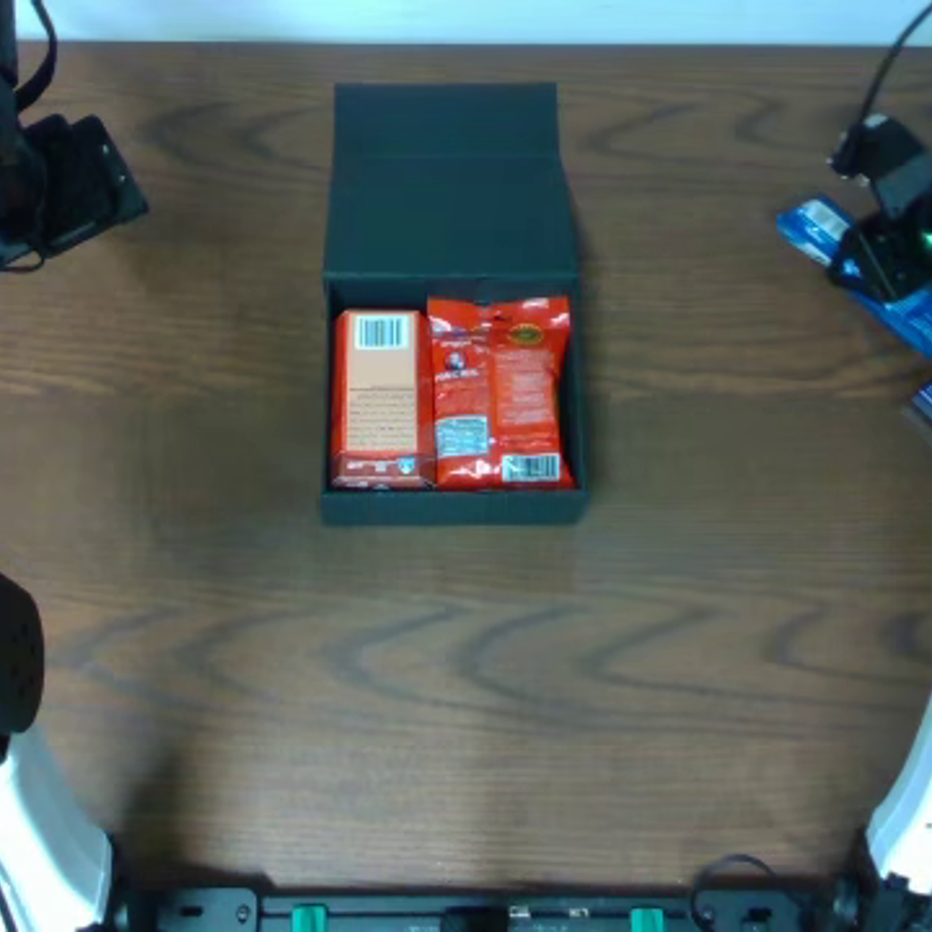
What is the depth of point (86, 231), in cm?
70.4
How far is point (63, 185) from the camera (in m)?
0.695
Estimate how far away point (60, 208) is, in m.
0.694
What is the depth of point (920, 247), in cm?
86.4
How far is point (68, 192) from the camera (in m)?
0.695
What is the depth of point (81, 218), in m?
0.695
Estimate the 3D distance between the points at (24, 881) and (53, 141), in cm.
41.5
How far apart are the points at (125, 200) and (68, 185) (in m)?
0.036
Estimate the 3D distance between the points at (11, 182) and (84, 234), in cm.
9.8
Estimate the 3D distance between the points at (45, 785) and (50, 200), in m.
0.323
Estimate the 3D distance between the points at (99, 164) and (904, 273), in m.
0.583
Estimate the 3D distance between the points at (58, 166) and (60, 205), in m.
0.023
